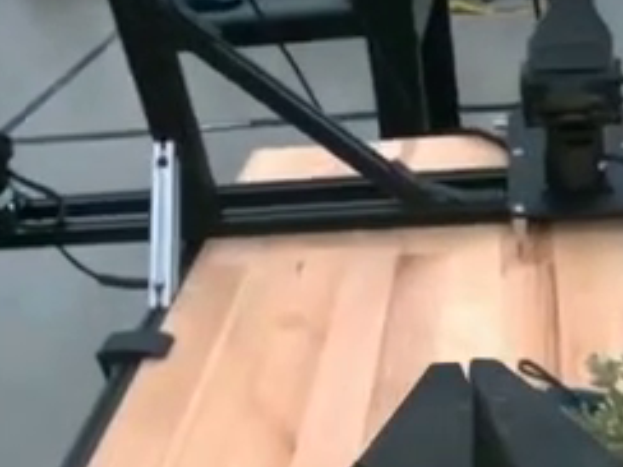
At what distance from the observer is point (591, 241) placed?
27.86 inches

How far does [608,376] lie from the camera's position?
326 millimetres

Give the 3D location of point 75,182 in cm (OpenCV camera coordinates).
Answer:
(-82.3, -17.7, 301.3)

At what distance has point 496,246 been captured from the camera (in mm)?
728

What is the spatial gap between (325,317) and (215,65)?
0.239 metres

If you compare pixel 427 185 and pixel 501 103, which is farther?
pixel 501 103

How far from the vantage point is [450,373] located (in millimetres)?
98

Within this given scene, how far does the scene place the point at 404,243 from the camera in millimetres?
760

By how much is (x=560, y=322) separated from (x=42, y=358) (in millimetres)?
1788

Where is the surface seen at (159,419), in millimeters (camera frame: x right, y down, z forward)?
(-111, 139, 625)

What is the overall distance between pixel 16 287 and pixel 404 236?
1.974 meters

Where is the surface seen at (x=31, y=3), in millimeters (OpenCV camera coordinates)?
(-1671, -1386, 5199)

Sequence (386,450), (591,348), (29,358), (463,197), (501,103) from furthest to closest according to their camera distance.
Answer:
(501,103) → (29,358) → (463,197) → (591,348) → (386,450)

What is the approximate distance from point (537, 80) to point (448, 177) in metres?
0.161

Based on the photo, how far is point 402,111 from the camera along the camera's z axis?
4.184 ft

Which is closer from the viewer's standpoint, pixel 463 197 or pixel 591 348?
pixel 591 348

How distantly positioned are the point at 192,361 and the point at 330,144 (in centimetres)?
22.8

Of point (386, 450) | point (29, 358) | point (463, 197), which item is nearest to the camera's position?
point (386, 450)

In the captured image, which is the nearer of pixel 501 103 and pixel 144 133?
pixel 501 103

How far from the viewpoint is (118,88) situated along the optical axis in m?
3.720

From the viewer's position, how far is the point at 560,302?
64.6 cm

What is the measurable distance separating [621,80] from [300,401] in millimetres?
367

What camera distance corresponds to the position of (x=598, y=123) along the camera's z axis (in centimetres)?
69.8
